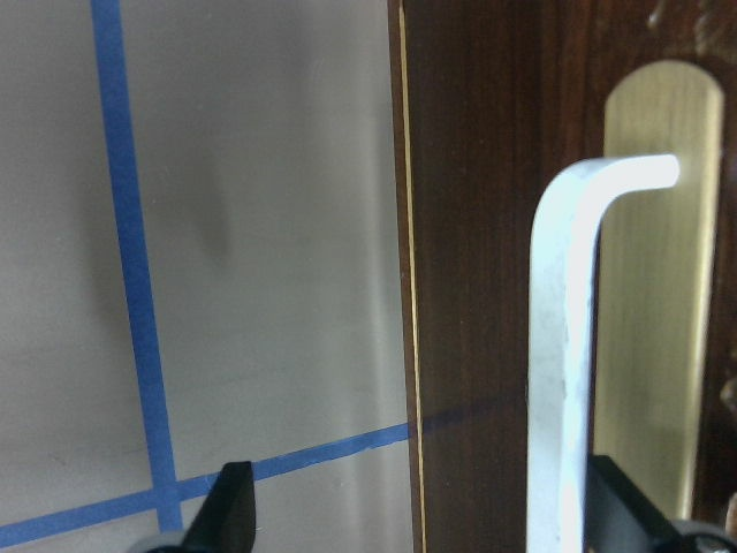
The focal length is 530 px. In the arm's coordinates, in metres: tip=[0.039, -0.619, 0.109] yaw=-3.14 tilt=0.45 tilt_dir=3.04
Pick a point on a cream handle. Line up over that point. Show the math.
Cream handle: pixel (561, 345)
Spot straight below the gripper: (298, 365)
Offset right in the picture ≈ 0.013 m
Offset up in the picture ≈ 0.048 m
Picture right, in the arm's axes = (cos(yaw), sin(yaw)) = (cos(-3.14), sin(-3.14)) = (-1.000, -0.002)
Picture up, in the arm's axes = (-sin(yaw), cos(yaw)) = (0.002, -1.000)
Move = offset right · picture right + offset up · picture up = 0.013 · (-1.000, -0.002) + 0.048 · (0.002, -1.000) = (-0.013, -0.048) m
Goal = tip + move = (0.039, -0.619) + (-0.013, -0.048) = (0.026, -0.667) m
Distance to move = √((-0.013)² + (-0.048)²) = 0.050 m
Lined up already (within 0.02 m)? 0.050 ≥ 0.02, so no
